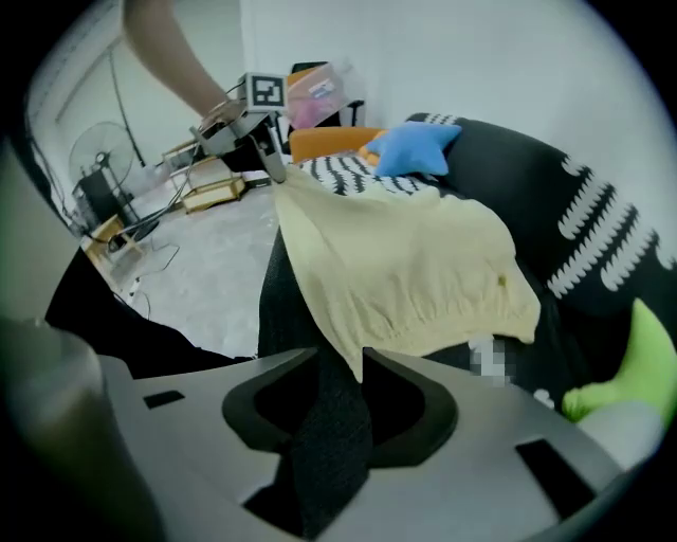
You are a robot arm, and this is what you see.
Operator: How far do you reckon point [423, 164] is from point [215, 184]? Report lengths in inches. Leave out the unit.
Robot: 69
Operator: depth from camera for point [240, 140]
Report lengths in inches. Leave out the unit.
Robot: 7
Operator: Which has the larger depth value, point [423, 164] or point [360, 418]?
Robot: point [423, 164]
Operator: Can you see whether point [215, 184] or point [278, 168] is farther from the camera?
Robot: point [215, 184]
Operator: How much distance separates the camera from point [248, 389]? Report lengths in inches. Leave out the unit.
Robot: 2
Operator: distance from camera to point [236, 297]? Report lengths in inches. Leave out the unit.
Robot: 25
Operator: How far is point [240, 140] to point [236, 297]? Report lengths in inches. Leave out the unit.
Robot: 26
